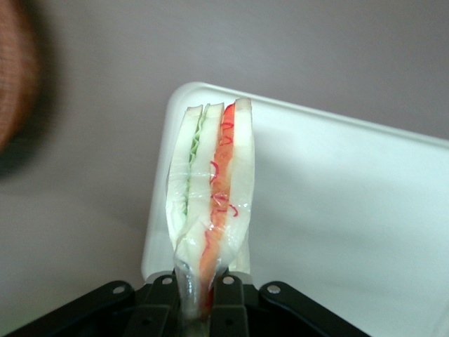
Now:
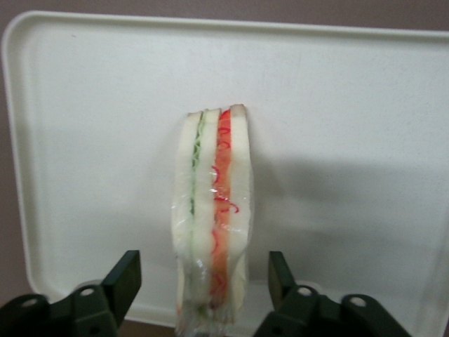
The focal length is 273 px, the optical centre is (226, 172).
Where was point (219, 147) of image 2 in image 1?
moved
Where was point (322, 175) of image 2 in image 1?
[384, 228]
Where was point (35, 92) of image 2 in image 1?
hidden
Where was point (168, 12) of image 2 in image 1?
[298, 98]
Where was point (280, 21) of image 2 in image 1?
[378, 120]
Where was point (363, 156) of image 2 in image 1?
[417, 220]
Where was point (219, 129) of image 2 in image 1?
moved
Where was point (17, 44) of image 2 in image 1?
[179, 99]
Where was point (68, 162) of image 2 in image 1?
hidden
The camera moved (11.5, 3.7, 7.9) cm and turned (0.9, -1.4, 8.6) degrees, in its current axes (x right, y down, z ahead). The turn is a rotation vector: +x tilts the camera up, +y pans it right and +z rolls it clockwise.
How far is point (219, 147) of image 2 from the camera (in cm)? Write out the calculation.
Match in image 1: it moved, so can't triangulate
Depth by eye ≈ 17.5 cm
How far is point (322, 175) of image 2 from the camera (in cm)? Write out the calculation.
Match in image 1: (384, 228)
Lens distortion: small
Corrected for the turn = (384, 228) rotated by (-0.9, 1.4, -8.6) degrees = (401, 208)
Disparity in x = 401 − 322 = 79 px
Pixels from centre = 401 − 226 = 175 px
Depth = (focal length × move right − pixels from centre × move ahead) / disparity = (273 × 11.5 − 175 × 7.9) / 79 = (3139.5 − 1382.5) / 79 = 1757 / 79 = 22.2 cm
